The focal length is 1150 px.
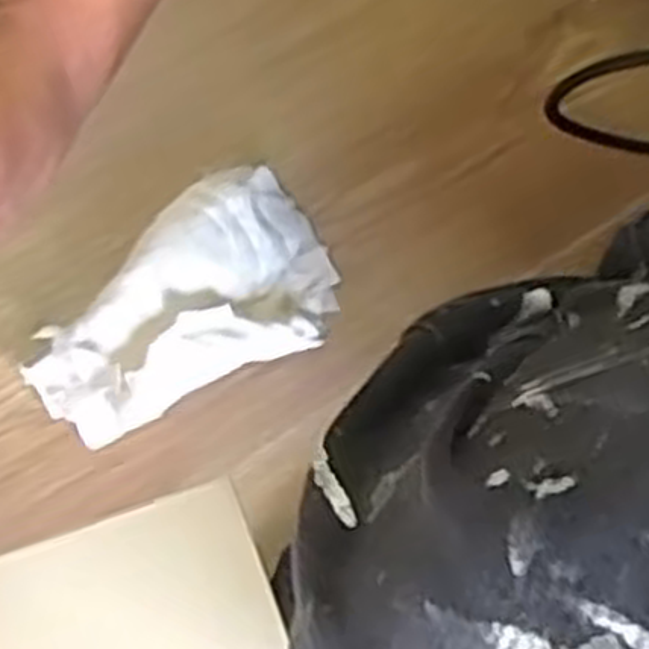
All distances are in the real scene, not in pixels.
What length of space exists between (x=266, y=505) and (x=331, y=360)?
0.088 meters

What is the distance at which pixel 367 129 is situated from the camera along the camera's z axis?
68.6 cm

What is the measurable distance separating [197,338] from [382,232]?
0.134 m

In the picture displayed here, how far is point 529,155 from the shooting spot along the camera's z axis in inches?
27.31

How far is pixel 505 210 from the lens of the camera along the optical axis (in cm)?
68.4

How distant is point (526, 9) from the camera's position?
0.731 metres

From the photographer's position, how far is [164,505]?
1.070ft

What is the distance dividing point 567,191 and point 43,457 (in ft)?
1.100

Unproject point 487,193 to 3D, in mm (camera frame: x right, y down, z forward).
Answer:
(93, -76, 687)

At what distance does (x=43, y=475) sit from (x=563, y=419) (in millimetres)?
466

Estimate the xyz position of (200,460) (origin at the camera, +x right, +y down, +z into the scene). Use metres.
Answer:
(-0.068, 0.074, 0.623)

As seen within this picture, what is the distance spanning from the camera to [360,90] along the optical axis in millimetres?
697

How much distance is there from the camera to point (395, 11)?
0.724m

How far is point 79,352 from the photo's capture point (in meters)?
0.592

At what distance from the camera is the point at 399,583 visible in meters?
0.182

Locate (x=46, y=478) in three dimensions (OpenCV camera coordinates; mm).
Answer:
(-151, 83, 611)

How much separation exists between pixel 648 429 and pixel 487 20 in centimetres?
58.8

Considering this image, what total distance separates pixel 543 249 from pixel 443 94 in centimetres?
11.2
